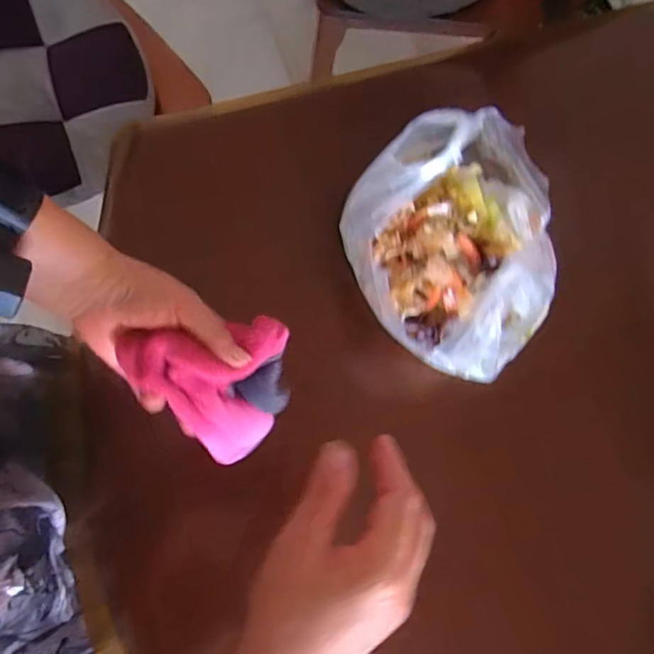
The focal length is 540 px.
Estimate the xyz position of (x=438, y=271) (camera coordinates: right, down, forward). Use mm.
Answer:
(92, -46, 444)

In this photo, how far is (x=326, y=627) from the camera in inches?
9.53

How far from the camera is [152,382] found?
0.366m

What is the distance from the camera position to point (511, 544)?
0.580 meters

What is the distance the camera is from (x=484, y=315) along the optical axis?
14.79 inches

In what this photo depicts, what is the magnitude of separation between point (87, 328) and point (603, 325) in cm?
53.0

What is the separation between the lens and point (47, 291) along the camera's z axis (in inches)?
13.27

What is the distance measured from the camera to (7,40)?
88.0 centimetres

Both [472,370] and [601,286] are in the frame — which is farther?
[601,286]

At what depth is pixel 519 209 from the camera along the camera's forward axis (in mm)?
460

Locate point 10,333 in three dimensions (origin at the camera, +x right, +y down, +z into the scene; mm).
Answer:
(-316, 7, 537)

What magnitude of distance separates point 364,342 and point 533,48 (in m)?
0.466

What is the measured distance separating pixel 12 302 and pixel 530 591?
554 millimetres

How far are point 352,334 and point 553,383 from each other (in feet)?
0.765

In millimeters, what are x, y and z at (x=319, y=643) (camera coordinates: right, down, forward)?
(-3, 142, 241)

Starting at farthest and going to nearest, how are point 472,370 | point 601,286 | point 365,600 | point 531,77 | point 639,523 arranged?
point 531,77 > point 601,286 > point 639,523 > point 472,370 > point 365,600

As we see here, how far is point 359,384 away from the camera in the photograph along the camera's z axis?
0.622 metres

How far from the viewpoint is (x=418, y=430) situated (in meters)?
0.617

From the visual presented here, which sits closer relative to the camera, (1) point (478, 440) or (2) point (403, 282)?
(2) point (403, 282)

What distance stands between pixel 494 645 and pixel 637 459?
244mm

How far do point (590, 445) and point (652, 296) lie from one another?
17.8cm

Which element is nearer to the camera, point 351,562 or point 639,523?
point 351,562

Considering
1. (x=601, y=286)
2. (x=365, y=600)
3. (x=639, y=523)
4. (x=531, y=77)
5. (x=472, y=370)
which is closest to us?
(x=365, y=600)
